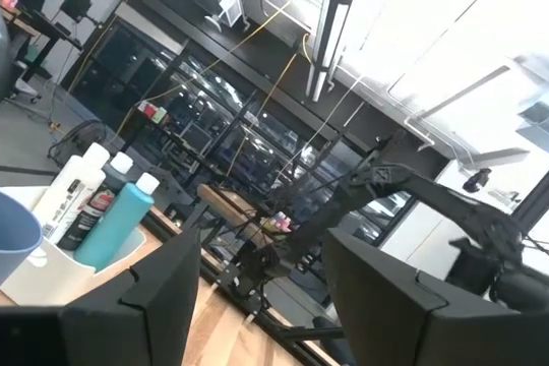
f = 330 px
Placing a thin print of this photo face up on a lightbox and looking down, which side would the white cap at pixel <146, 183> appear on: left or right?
left
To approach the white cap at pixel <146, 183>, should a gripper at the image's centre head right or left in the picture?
left
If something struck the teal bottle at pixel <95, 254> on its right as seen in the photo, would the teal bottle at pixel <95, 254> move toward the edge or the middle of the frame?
the edge
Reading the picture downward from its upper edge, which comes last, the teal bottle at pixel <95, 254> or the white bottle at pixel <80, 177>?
the teal bottle
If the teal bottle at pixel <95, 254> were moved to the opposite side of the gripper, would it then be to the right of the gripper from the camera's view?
yes
